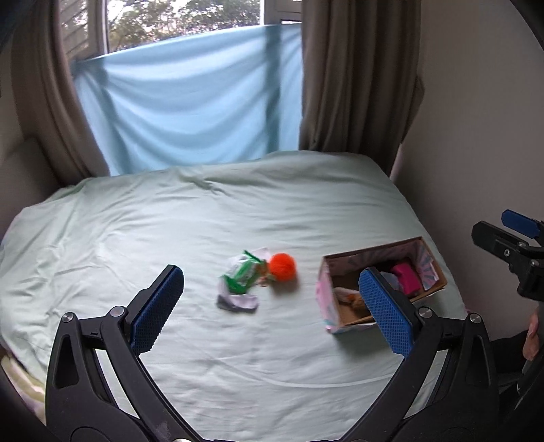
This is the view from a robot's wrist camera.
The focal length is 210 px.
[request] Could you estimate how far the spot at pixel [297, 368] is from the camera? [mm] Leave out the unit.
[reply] 368
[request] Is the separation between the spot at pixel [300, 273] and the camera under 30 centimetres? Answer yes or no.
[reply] no
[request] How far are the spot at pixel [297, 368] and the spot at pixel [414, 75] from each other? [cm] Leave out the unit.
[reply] 114.8
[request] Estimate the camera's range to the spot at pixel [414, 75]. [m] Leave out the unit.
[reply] 0.632
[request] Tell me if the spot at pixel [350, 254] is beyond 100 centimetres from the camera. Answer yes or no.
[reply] no
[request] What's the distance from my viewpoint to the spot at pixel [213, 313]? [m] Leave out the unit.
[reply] 0.463
